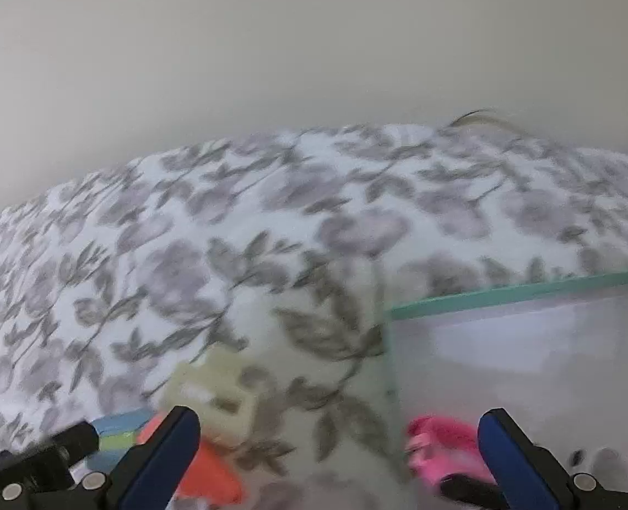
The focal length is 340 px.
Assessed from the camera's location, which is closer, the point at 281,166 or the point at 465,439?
the point at 465,439

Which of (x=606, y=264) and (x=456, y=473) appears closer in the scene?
(x=456, y=473)

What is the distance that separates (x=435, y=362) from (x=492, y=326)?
4.7cm

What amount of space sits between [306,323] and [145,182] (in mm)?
277

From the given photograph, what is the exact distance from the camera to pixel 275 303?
23.1 cm

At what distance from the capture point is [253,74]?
1.136ft

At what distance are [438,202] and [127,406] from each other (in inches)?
11.38

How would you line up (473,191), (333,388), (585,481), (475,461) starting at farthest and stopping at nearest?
(473,191) > (333,388) > (475,461) > (585,481)

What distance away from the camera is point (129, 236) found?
1.008 ft

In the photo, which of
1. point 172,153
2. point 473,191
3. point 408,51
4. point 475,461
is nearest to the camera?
point 475,461

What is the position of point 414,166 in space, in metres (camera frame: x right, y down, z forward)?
(0.091, -0.085, 0.300)

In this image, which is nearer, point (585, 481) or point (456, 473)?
point (585, 481)

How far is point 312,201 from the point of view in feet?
0.942

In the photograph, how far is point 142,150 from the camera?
421 millimetres

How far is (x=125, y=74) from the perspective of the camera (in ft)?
1.110

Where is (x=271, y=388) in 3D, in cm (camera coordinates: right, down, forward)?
(-2.6, 8.0, 19.4)

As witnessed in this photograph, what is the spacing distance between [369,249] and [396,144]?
14.2 cm

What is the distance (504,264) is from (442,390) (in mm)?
110

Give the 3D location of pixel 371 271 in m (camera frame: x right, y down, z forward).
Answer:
(0.040, 0.011, 0.234)

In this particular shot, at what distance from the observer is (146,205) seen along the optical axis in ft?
1.093

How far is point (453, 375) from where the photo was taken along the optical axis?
17.8cm

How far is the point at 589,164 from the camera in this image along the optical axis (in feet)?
0.941

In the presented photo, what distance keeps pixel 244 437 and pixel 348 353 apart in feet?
0.267
